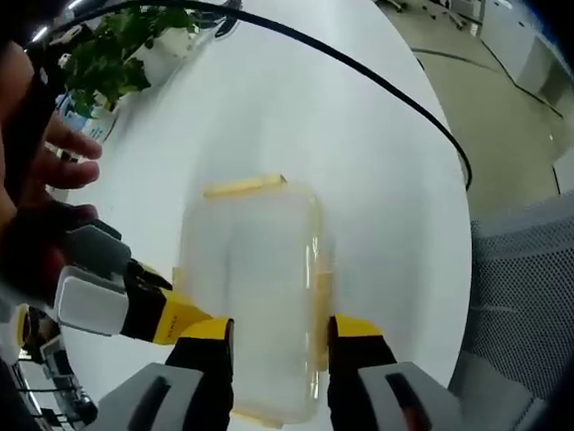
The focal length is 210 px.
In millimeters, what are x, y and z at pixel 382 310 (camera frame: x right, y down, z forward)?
(84, 83, 158)

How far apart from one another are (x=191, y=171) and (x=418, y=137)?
282 mm

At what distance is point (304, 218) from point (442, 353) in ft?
0.65

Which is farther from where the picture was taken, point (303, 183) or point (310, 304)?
point (303, 183)

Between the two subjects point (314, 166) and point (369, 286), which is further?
point (314, 166)

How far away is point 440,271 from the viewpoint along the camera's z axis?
14.8 centimetres

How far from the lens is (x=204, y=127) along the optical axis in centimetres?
27.6

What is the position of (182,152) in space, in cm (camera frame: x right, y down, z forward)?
(-15.7, -9.5, 27.8)

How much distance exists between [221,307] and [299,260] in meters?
0.10

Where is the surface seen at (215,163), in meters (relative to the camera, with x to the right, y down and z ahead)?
(-0.090, -0.066, 0.250)

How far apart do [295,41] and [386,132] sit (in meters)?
0.25

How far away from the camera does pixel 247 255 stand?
20.8 cm

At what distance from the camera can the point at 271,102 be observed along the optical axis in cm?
24.7

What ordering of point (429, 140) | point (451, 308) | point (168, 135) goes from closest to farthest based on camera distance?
point (451, 308)
point (429, 140)
point (168, 135)

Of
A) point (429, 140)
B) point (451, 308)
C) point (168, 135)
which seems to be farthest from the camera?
point (168, 135)

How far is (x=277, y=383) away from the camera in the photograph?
16.6cm

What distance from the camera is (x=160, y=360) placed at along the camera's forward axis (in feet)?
0.70

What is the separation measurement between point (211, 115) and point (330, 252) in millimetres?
258

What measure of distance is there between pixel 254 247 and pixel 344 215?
9.3 centimetres

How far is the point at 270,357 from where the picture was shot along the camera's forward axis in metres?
0.18

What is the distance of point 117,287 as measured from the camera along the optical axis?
58 millimetres

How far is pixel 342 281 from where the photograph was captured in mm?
175

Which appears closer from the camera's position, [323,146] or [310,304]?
[310,304]
